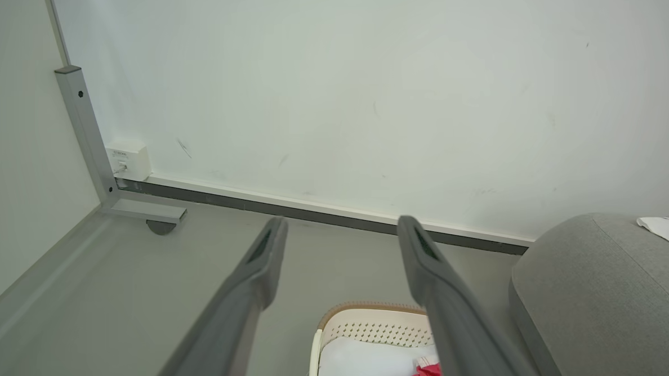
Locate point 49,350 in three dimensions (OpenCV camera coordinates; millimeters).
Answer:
(-508, 290, 445)

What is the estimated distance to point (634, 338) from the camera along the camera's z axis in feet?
1.210

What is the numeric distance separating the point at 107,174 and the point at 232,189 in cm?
29.3

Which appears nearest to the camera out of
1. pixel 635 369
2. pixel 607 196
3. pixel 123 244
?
pixel 635 369

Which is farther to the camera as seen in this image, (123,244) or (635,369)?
(123,244)

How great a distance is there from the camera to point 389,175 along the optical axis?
0.765 metres

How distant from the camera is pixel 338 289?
2.193ft

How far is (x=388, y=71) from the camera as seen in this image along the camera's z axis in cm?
62.5

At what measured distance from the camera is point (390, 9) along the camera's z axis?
56.2 centimetres

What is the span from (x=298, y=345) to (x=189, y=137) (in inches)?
22.97

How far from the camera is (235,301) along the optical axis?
0.071 m

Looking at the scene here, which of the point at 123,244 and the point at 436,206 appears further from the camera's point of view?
the point at 436,206

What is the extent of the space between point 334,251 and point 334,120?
14.10 inches

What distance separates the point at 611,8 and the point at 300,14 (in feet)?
2.078

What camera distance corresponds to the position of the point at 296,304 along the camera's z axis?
61.4 centimetres

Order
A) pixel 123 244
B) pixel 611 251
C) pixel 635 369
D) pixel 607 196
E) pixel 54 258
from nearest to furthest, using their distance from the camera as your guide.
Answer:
1. pixel 635 369
2. pixel 611 251
3. pixel 54 258
4. pixel 123 244
5. pixel 607 196

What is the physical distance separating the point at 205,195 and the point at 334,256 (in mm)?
423

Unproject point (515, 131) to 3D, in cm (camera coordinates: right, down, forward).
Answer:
(45.3, -14.0, 68.2)

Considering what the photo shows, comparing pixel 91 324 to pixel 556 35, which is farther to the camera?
pixel 556 35

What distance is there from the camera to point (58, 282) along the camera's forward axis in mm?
549

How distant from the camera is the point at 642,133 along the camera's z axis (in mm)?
661

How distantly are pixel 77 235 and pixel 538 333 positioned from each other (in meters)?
1.060

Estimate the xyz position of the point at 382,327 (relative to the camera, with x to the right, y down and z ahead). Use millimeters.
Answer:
(91, 263, 499)
